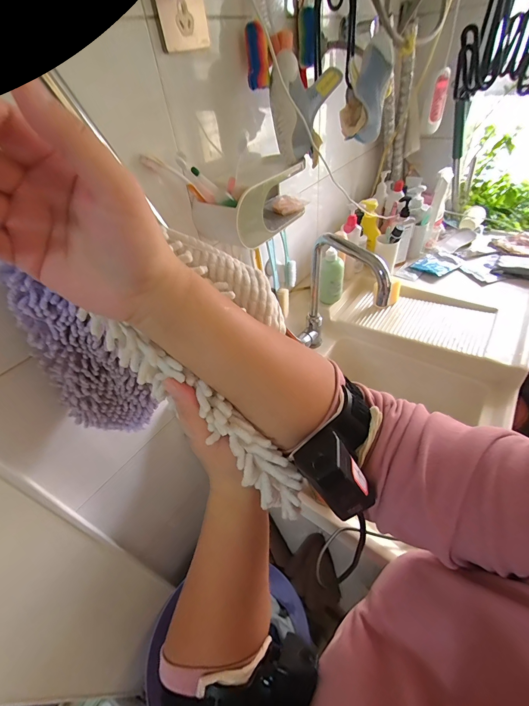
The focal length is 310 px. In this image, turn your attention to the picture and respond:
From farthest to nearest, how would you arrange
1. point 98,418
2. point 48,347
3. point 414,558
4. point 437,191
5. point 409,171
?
point 409,171 > point 437,191 > point 98,418 > point 48,347 > point 414,558

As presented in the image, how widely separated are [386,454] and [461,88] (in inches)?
20.30

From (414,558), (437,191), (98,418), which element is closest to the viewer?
(414,558)

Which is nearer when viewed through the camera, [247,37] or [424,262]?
[247,37]

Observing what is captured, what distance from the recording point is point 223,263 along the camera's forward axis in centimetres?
26.5

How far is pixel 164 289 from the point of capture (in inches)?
7.39

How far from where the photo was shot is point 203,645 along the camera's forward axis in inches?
9.16

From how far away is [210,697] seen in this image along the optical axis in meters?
0.22

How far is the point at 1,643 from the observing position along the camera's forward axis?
49.8 centimetres

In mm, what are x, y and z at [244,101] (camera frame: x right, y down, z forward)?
(-35, -439, 539)

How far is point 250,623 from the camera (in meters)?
0.25

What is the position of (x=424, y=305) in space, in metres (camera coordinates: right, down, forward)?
(0.472, -0.140, 0.909)

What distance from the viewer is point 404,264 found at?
3.294 feet

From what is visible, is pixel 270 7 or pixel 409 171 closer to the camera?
pixel 270 7

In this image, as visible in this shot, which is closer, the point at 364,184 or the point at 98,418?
the point at 98,418

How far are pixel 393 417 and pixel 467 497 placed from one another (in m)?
0.07

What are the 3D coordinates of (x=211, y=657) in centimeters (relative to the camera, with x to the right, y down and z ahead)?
(-3.9, 22.6, 22.9)

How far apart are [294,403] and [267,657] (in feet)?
0.70

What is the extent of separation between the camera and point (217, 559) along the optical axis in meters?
0.25

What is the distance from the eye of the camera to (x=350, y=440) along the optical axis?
0.24 metres

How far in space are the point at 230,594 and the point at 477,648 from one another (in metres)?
0.17

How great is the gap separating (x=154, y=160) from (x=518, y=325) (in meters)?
0.99

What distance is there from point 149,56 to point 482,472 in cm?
57.1
